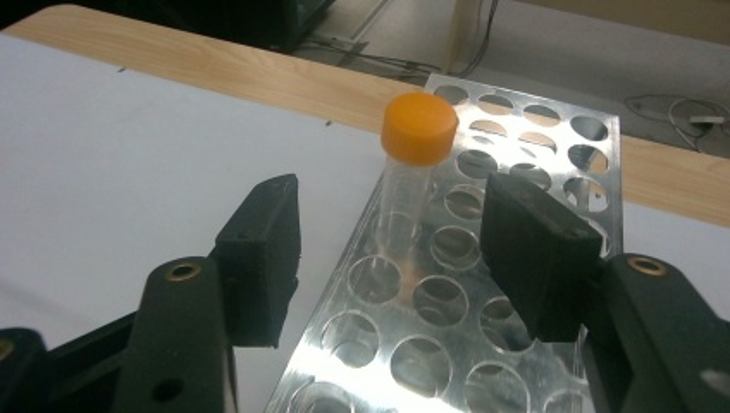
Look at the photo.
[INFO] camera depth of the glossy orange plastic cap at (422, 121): 10 cm
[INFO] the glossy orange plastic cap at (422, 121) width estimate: 2 cm
